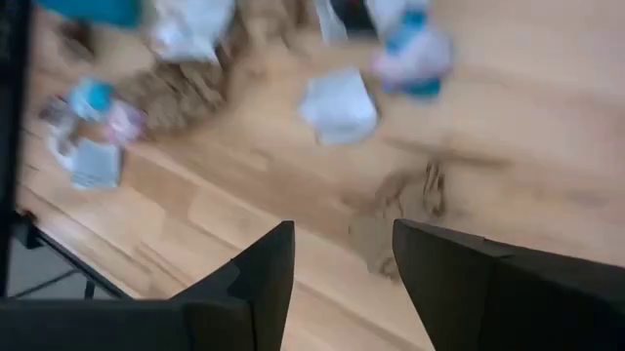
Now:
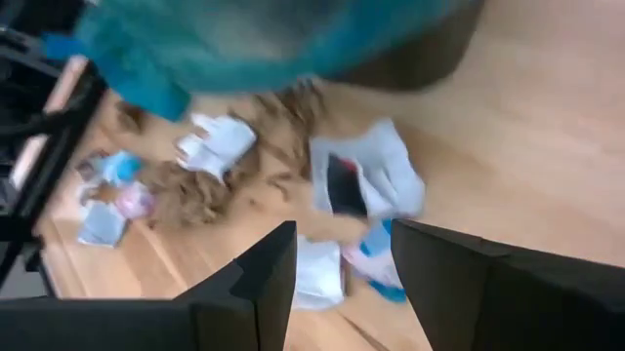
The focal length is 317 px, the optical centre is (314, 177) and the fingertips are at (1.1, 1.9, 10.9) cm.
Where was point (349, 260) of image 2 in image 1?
[374, 76]
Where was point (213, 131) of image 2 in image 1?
[185, 5]
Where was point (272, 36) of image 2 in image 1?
out of view
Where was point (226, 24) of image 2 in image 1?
out of view
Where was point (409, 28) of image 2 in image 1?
out of view
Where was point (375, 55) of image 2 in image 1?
out of view
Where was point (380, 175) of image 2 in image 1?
out of view
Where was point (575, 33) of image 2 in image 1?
out of view
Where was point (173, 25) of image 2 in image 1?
out of view
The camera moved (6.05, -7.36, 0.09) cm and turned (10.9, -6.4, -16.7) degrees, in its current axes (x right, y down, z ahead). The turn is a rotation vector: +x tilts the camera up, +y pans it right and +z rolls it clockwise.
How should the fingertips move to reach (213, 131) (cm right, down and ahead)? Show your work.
Match in image 1: (185, 5)
Lens distortion: small
Corrected for the turn = (185, 5) rotated by (-10.9, 6.4, 16.7) degrees = (273, 59)
Parallax in y = 59 − 131 = -72 px
Pixels from centre = 59 − 177 = -118 px
Depth = (focal length × move down − pixels from centre × move ahead) ÷ parallax = (317 × (-7.36) − (-118) × 0.09) ÷ (-72) = (-2333.12 − (-10.62)) ÷ (-72) = -2322.5 ÷ (-72) = 32.3 cm
Right of the camera = (x − centre x) × depth ÷ focal length = (213 − 314) × 32.3 ÷ 317 = -10.3 cm
Down from the camera = (y − centre y) × depth ÷ focal length = (131 − 177) × 32.3 ÷ 317 = -4.7 cm
From the fingertips = (right, down, depth) − fingertips = (-10.3, -4.7, 32.3) − (1.1, 1.9, 10.9) = (-11.4, -6.6, 21.4) cm
Would closing now pinch that exact spot? no
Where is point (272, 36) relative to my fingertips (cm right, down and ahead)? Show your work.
Match in image 1: out of view, so can't triangulate
Estimated depth ≈ 13.3 cm
Right of the camera = (x − centre x) × depth ÷ focal length = (272 − 314) × 13.3 ÷ 317 = -1.8 cm
Down from the camera = (y − centre y) × depth ÷ focal length = (36 − 177) × 13.3 ÷ 317 = -5.9 cm
From the fingertips = (right, down, depth) − fingertips = (-1.8, -5.9, 13.3) − (1.1, 1.9, 10.9) = (-2.9, -7.8, 2.4) cm
Would closing now pinch that exact spot? no
